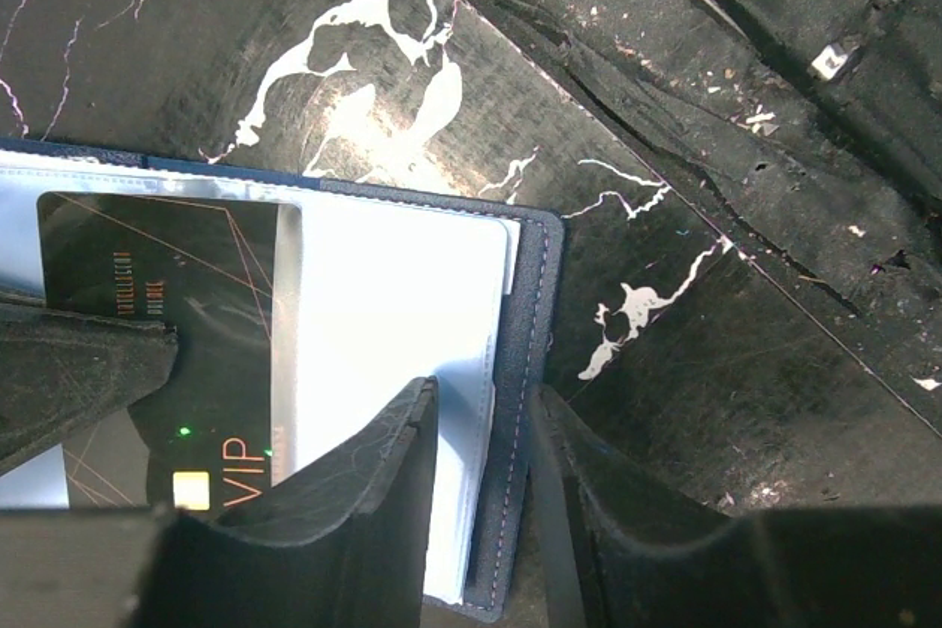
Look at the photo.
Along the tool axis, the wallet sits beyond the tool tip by 3 cm.
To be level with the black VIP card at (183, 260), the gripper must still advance 3 cm.
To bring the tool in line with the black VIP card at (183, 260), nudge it left.
